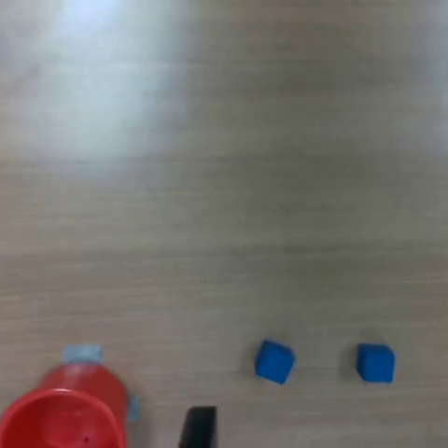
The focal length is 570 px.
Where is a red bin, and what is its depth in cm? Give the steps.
Pixel: (59, 421)
Opposite edges: (12, 403), (127, 403)
Apparent span = 127 − 12 = 115 px
True span ≈ 9.0 cm
Depth = focal length × true span / apparent span = 570 × 9.0 / 115 = 44.6 cm
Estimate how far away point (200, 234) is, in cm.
48.4
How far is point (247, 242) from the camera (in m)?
0.489
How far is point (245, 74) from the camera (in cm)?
46.9
